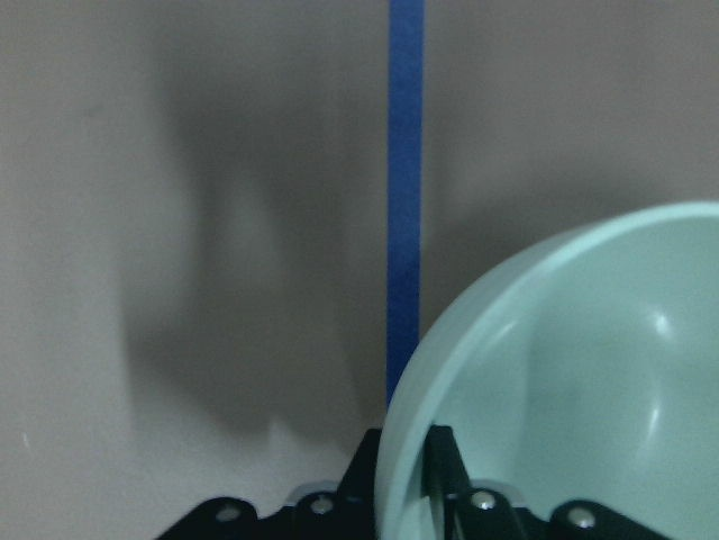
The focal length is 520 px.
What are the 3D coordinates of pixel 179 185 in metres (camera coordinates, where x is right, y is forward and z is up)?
(-0.050, 0.143, 0.024)

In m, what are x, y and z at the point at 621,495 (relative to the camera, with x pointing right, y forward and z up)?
(0.078, 0.157, -0.067)

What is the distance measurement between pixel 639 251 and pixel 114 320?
14.2 cm

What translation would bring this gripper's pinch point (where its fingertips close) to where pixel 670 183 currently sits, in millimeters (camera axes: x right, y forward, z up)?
(85, 5, 85)

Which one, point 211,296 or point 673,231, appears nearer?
point 673,231

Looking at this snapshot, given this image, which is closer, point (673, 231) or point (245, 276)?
point (673, 231)

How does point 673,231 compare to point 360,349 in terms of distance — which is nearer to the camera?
point 673,231

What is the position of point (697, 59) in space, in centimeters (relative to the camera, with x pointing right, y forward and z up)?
(10.3, 16.0, 6.6)

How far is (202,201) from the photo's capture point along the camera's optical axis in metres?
0.14

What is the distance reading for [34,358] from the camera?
14.4 centimetres

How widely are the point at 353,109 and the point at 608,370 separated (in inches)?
4.17

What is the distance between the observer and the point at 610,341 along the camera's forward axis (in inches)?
5.94

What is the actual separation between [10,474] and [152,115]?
109 millimetres

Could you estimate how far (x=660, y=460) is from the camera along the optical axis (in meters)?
0.15

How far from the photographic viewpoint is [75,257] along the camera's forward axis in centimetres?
14.2

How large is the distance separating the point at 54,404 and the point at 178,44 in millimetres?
105

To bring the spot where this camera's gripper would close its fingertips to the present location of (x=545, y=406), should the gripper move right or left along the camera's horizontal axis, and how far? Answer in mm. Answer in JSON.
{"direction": "right", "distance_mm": 41}

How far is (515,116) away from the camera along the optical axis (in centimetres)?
15.4

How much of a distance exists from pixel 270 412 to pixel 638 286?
0.11 meters

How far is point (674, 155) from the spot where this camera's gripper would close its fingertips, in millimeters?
127

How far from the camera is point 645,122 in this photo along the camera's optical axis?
0.526 feet

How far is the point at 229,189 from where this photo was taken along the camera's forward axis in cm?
14.5

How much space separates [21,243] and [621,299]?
6.49 inches

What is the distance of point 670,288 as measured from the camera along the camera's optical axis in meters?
0.14
